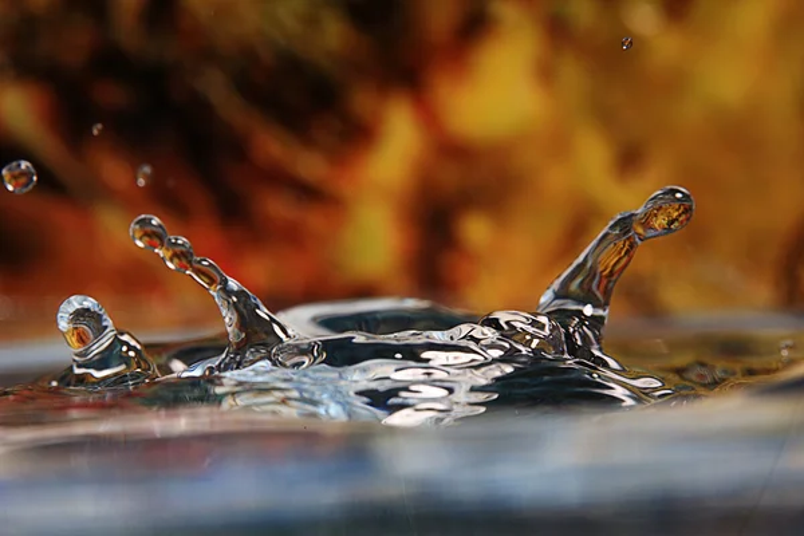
Before I go further, how long is the transparent water drop near (224, 292) (cm)? Round it. Reply in plain English.
Answer: Measured along its longest side, the transparent water drop near (224, 292) is about 2 centimetres.
please estimate depth for the round water bead near (82, 322)
Give it in cm. Round it. Reply in plain English.
Answer: The estimated depth of the round water bead near (82, 322) from the camera is 13 centimetres.
